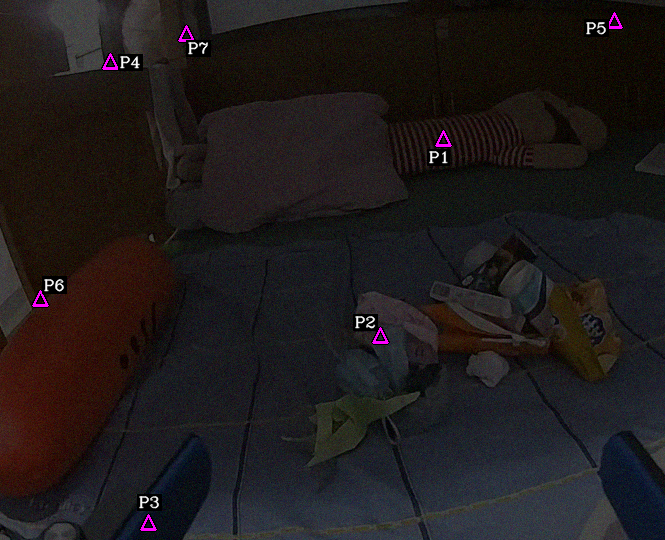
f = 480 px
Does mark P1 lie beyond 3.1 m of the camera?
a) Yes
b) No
b)
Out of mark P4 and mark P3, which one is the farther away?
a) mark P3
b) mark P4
b)
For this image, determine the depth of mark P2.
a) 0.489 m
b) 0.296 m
a)
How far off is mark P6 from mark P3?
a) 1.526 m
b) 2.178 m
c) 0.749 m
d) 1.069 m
c)
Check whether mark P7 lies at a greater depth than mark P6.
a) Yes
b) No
a)
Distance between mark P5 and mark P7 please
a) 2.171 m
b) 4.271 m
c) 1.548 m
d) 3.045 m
c)
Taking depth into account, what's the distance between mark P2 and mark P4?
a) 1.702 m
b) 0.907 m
a)
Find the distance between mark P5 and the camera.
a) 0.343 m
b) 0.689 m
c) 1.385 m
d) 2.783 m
c)
